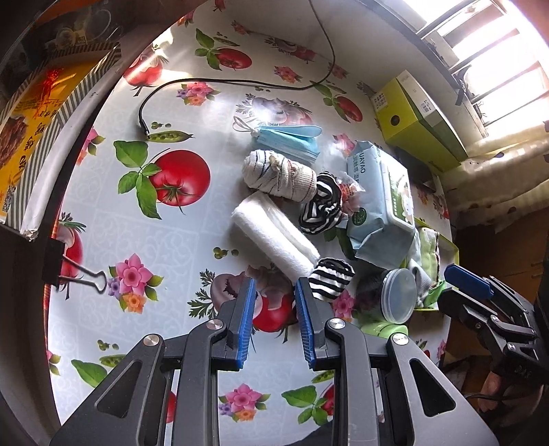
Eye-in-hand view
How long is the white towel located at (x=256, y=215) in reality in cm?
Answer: roughly 10.1 cm
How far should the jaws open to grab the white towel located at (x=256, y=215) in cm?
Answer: roughly 4.3 cm
